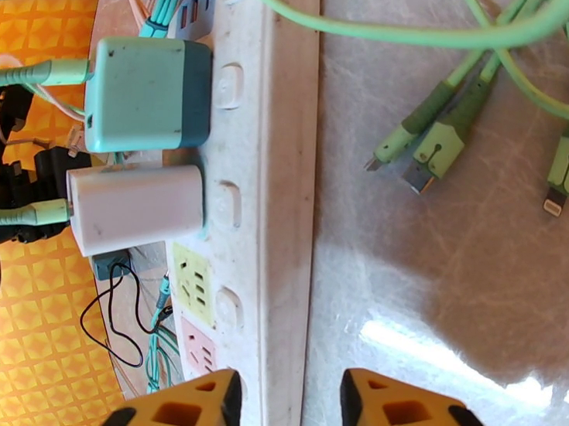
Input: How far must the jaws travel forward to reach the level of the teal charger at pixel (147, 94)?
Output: ~4.6 centimetres
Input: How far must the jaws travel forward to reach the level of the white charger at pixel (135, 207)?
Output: ~3.6 centimetres
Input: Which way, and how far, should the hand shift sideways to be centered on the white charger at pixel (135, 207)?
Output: Left by 5.6 centimetres
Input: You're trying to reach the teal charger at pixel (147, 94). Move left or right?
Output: Left
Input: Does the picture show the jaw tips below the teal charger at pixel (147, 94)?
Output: Yes
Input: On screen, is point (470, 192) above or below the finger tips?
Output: Above
